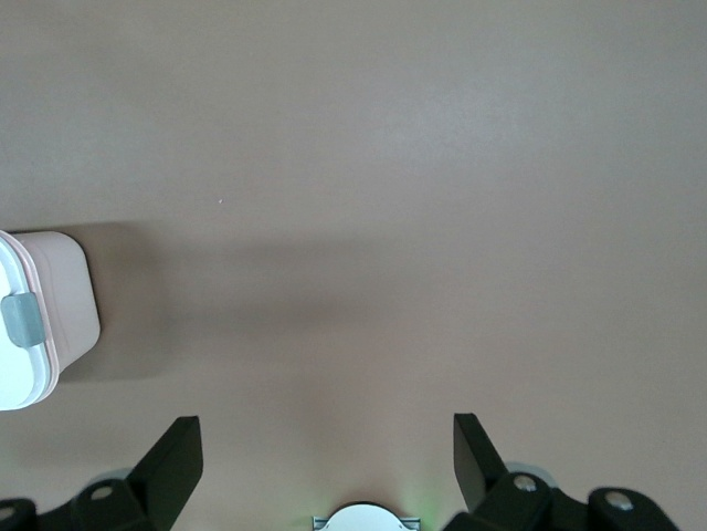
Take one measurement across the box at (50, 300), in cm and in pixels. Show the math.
Real span ≈ 21.8 cm
Endpoints: (50, 232), (50, 393)
Span in the image = 393 − 232 = 161 px
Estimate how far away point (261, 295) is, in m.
0.658
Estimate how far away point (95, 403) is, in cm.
71.8
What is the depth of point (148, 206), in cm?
63.9
